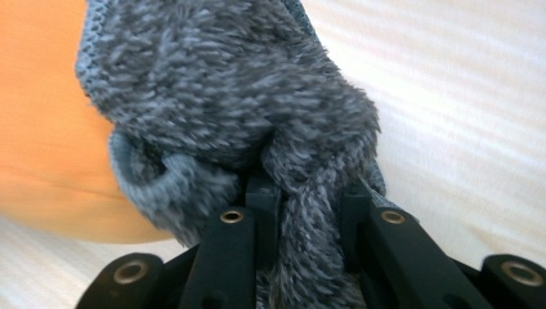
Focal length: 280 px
[INFO] pixel (395, 39)–the sock seen at (219, 83) distance: 5.2 inches
[INFO] pixel (191, 196)–pixel (250, 147) distance: 0.9 inches
[INFO] pixel (289, 231)–pixel (419, 111) distance: 4.5 inches
[INFO] pixel (126, 22)–pixel (182, 113) distance: 1.1 inches
[INFO] the sock seen at (219, 83) depth: 2.9 inches
[INFO] lens-to-pixel (289, 231) distance: 3.1 inches
[INFO] pixel (395, 39) observed depth: 6.4 inches
